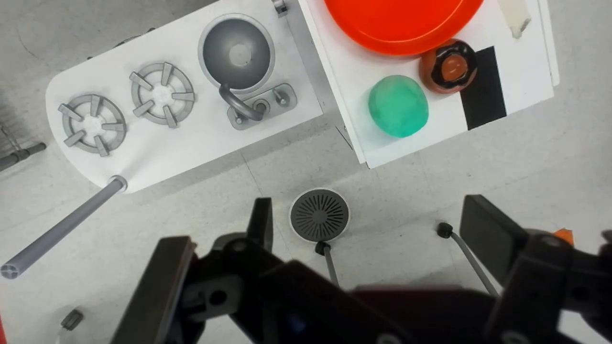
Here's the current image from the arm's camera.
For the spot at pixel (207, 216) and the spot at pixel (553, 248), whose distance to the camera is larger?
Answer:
Of the spot at pixel (207, 216) and the spot at pixel (553, 248), the more remote from the camera is the spot at pixel (207, 216).
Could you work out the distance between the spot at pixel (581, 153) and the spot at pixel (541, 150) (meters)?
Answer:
The distance from the spot at pixel (581, 153) to the spot at pixel (541, 150) is 0.17 m.
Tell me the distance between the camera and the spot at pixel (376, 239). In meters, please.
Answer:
The distance between the lens and the spot at pixel (376, 239) is 1.41 m.
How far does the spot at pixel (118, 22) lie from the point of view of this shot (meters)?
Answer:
In camera coordinates, the spot at pixel (118, 22) has a depth of 1.11 m.
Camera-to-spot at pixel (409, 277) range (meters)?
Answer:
From where the picture was taken, the spot at pixel (409, 277) is about 1.47 m away.
